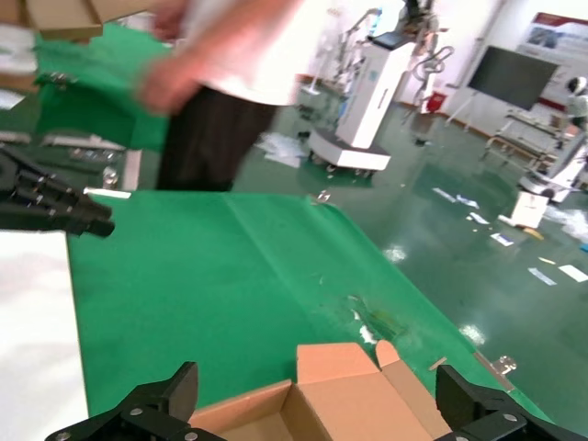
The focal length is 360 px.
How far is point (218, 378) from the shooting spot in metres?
0.424

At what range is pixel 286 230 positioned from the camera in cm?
75.2

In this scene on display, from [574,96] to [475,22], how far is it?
2598 millimetres

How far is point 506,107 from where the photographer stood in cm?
565.9

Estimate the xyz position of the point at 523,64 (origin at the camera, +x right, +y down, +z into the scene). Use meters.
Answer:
(3.475, -2.419, 5.441)

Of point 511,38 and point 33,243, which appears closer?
point 33,243

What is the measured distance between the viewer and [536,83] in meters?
5.352

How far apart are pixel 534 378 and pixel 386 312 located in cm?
167.7

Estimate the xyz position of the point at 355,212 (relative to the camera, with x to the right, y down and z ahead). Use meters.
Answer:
(0.442, -0.076, 2.697)

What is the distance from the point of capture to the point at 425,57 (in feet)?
8.953

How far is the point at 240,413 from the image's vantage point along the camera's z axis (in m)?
0.371

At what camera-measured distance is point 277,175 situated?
274.4 cm

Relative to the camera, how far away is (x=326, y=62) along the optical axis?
5.854 metres

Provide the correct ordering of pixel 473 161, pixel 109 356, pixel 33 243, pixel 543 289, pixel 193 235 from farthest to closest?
pixel 473 161 > pixel 543 289 > pixel 193 235 > pixel 33 243 > pixel 109 356

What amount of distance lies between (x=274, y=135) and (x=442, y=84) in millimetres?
4342

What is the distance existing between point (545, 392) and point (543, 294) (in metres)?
1.007

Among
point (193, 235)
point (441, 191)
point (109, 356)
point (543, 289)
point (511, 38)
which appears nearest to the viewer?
point (109, 356)

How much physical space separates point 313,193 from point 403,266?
86.9cm

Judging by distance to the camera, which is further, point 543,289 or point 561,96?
point 561,96

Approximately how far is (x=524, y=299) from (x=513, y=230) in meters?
1.187

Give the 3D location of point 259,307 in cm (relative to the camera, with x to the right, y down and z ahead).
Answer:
(-5.5, 12.7, 54.3)

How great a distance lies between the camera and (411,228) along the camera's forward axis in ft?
9.003

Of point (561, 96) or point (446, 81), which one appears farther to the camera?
point (446, 81)
